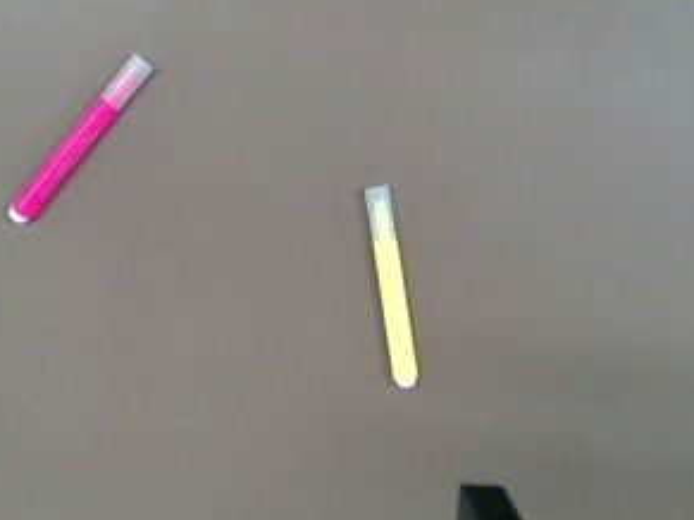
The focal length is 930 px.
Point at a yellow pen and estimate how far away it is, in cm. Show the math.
Pixel: (380, 201)
Edges: (377, 186), (407, 386)
Size in the image = sqrt((407 - 377)^2 + (386 - 186)^2) = 202 px
Physical size: about 13.3 cm
Distance from the camera = focal length * physical size / size in the image = 930 * 13.3 / 202 = 61.2 cm
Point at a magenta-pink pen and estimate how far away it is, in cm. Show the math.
Pixel: (103, 110)
Edges: (14, 221), (144, 59)
Size in the image = sqrt((144 - 14)^2 + (221 - 59)^2) = 208 px
Physical size: about 13.3 cm
Distance from the camera = focal length * physical size / size in the image = 930 * 13.3 / 208 = 59.5 cm
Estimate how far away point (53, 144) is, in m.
0.596
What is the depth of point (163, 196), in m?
0.598
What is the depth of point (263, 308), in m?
0.604
